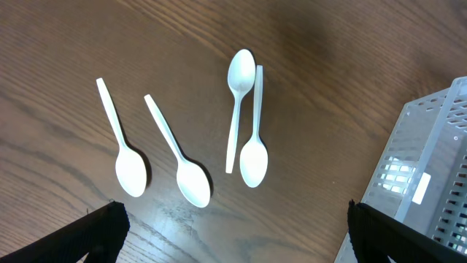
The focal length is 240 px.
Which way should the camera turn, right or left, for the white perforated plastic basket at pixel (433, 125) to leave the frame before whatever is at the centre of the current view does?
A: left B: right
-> A
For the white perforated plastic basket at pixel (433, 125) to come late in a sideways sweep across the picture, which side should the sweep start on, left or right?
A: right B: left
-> B
